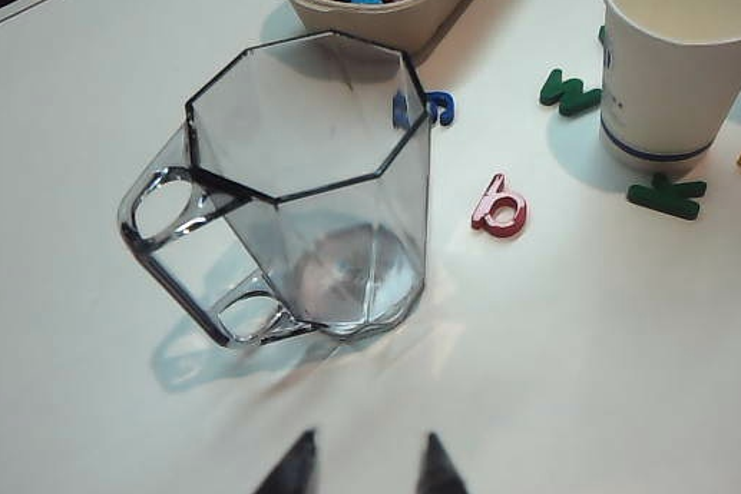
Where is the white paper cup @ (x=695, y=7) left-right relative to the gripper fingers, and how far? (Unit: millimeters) 128 mm right
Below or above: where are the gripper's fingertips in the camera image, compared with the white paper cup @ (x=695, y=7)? Below
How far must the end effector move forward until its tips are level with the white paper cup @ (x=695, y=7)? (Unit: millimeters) Around 242 mm
